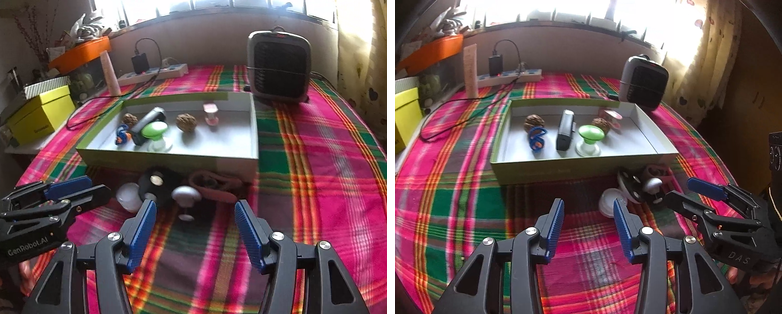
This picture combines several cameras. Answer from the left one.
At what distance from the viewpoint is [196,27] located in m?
0.482

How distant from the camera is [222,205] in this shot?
6.18 inches

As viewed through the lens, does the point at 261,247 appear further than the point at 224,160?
No

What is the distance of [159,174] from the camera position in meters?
0.167

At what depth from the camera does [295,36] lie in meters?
0.193

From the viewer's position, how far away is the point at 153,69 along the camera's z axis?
20.13 inches

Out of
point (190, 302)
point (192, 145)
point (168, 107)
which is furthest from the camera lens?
point (168, 107)

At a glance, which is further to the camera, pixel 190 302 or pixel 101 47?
pixel 101 47

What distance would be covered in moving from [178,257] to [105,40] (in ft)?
2.455

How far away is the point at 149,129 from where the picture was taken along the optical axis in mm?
211

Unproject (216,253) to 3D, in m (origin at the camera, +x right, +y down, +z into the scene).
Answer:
(0.019, 0.080, 0.124)

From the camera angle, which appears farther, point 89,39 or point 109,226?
point 89,39

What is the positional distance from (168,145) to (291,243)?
191 millimetres

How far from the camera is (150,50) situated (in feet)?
1.850

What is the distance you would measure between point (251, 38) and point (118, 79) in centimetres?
48.2

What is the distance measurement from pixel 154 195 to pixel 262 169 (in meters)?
0.118

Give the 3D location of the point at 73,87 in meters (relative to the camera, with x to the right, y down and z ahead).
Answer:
(-0.488, -0.285, 0.523)

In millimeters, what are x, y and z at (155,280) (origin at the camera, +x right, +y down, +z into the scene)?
(-32, 103, 112)

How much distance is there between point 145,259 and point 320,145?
25.2cm

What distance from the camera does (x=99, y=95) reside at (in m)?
0.529

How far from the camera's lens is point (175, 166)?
17.6 cm

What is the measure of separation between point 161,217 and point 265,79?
275mm

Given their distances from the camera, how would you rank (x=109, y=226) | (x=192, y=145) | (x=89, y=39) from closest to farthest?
(x=109, y=226) → (x=192, y=145) → (x=89, y=39)
